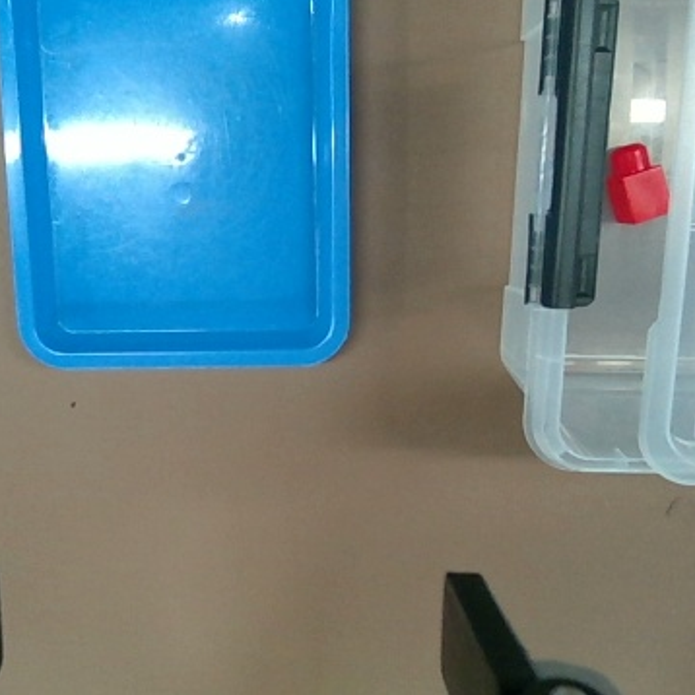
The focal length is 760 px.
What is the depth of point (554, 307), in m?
0.440
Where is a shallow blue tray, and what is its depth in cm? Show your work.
Location: (173, 53)
Endpoints: (5, 147), (349, 141)
Span in the image = √((349 - 5)² + (147 - 141)²) = 344 px
Physical span ≈ 26.5 cm
Distance from the camera = focal length · physical span / span in the image = 760 · 26.5 / 344 = 58.5 cm
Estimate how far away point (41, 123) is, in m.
0.597
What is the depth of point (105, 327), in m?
0.628
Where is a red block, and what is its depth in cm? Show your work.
Location: (635, 183)
Endpoints: (625, 145), (646, 220)
Span in the image = √((646 - 625)² + (220 - 145)²) = 78 px
Physical span ≈ 5.9 cm
Distance from the camera = focal length · physical span / span in the image = 760 · 5.9 / 78 = 57.5 cm
